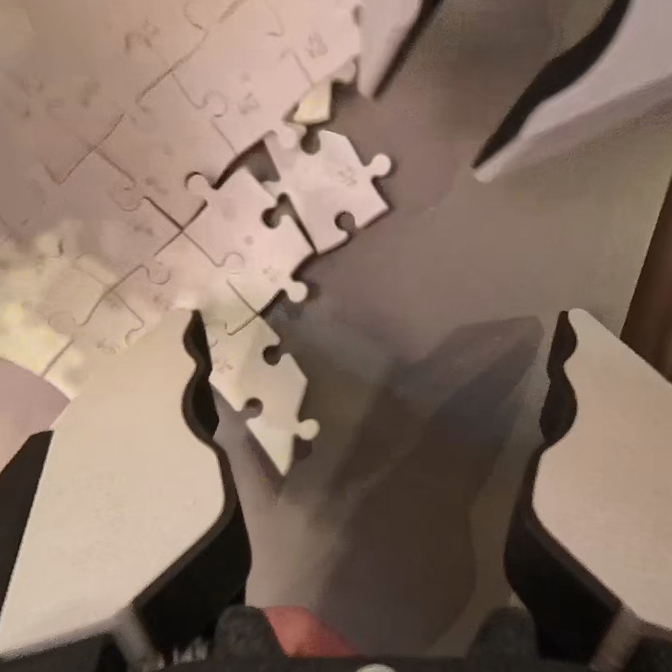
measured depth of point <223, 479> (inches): 3
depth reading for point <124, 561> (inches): 3
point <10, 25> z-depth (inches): 5
